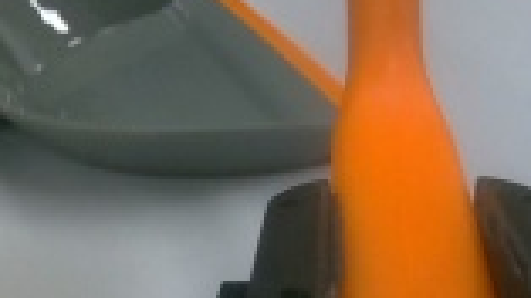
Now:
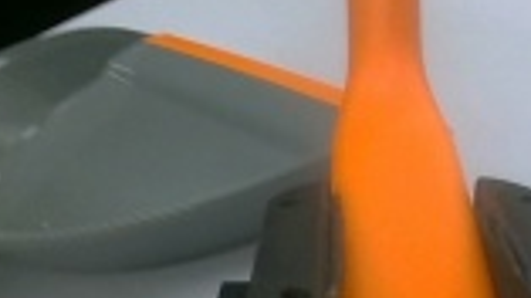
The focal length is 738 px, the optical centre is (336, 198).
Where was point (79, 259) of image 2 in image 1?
[70, 146]
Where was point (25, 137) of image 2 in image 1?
[78, 41]
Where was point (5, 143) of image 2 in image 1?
[54, 44]
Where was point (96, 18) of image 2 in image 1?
out of view
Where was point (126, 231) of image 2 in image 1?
[106, 136]
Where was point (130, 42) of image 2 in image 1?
out of view
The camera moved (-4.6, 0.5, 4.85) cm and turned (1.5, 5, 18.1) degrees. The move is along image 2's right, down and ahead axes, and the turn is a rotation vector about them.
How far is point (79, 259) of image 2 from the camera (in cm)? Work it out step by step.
Same point in image 1: (70, 146)
Lens distortion: small
Corrected for the turn = (70, 146) rotated by (-1.5, -5, -18.1) degrees = (-4, 262)
Shift in x = -4 - 79 = -83 px
Pixels from centre = -4 - 336 = -340 px
Depth = (focal length · move right - pixels from centre · move ahead) / shift = (738 · (-4.6) - (-340) · 4.85) / (-83) = (-3394.8 - (-1649)) / (-83) = -1745.8 / (-83) = 21.0 cm
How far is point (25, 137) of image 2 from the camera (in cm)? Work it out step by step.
Same point in image 1: (78, 41)
Lens distortion: small
Corrected for the turn = (78, 41) rotated by (-1.5, -5, -18.1) degrees = (-29, 156)
Shift in x = -29 - 25 = -54 px
Pixels from centre = -29 - 336 = -365 px
Depth = (focal length · move right - pixels from centre · move ahead) / shift = (738 · (-4.6) - (-365) · 4.85) / (-54) = (-3394.8 - (-1770.25)) / (-54) = -1624.55 / (-54) = 30.1 cm
